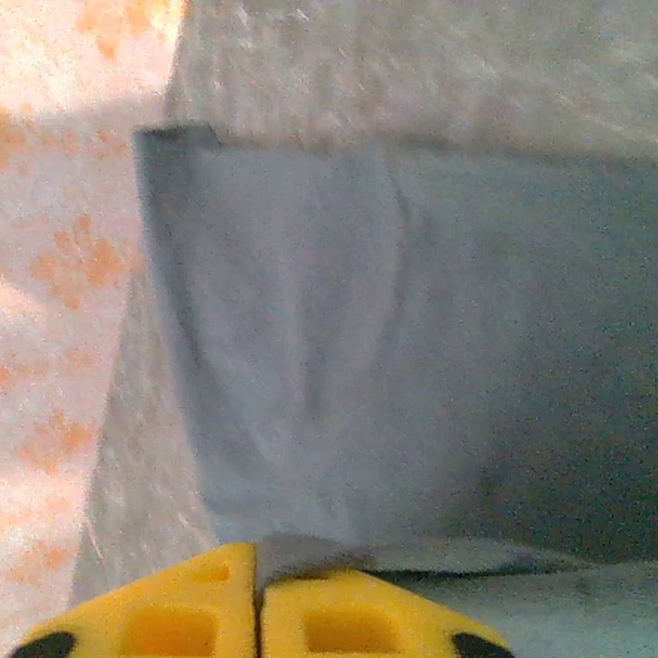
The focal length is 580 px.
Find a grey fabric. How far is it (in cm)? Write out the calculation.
Location: (427, 342)
Opposite edges: (425, 534), (445, 153)
Apparent size = √((445 - 425)² + (534 - 153)²) = 382 px
Physical size ≈ 13.9 cm
Distance = focal length · physical size / apparent size = 580 · 13.9 / 382 = 21.1 cm
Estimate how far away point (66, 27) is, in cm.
25.6
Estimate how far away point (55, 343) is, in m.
0.358
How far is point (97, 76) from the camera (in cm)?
27.7
